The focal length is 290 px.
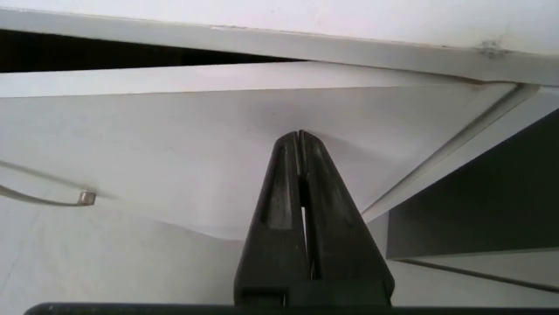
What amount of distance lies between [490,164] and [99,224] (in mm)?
1102

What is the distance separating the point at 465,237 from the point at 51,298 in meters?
1.123

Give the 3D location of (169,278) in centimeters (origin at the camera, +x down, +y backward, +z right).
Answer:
(39.3, -91.5, -34.8)

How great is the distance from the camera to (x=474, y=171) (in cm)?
42.5

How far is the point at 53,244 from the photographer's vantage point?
977mm

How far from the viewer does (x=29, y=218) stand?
3.326 ft

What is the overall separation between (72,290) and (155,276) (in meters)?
0.277

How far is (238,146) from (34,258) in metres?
1.173

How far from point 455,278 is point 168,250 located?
2.904 ft

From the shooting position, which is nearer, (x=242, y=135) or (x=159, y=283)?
(x=242, y=135)

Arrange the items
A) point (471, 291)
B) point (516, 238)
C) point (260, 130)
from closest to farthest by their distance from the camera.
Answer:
point (260, 130), point (516, 238), point (471, 291)

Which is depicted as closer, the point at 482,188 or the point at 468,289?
the point at 482,188

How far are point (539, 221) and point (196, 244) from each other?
0.867m

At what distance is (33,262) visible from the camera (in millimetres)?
966

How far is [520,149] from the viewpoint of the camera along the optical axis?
33.7 centimetres

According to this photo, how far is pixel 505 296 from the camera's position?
0.823 meters

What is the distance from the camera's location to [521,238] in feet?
1.035

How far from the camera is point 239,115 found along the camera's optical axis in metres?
0.147

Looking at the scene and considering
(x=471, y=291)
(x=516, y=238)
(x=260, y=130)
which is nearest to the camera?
(x=260, y=130)

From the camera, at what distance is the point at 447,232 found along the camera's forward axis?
1.603 feet

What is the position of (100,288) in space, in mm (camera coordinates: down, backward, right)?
(429, -923, -572)

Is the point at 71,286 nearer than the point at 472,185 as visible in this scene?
No

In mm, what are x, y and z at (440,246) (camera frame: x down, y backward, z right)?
(160, -504, 283)
